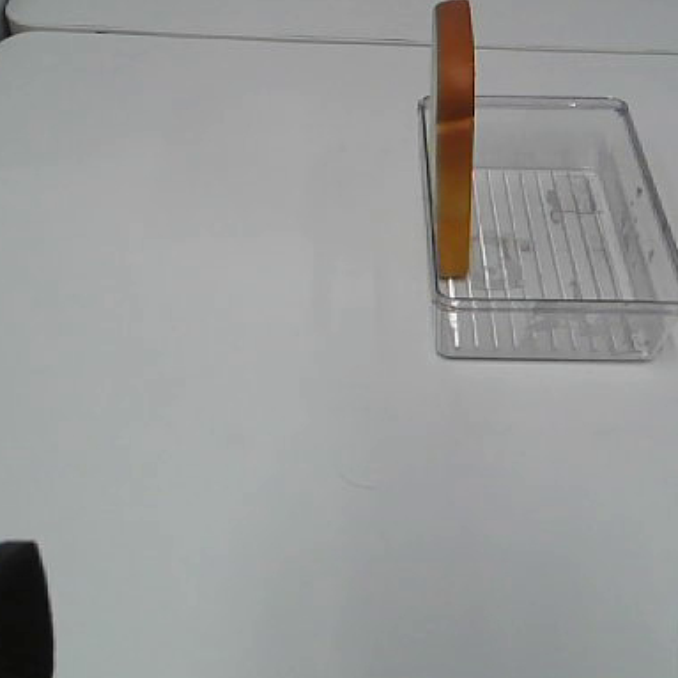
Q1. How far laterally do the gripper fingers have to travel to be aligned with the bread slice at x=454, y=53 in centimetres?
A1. Right: 5 cm.

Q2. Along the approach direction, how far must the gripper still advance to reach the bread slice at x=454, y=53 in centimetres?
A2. 37 cm.

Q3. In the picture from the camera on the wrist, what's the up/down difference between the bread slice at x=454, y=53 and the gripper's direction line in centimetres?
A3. Up: 6 cm.

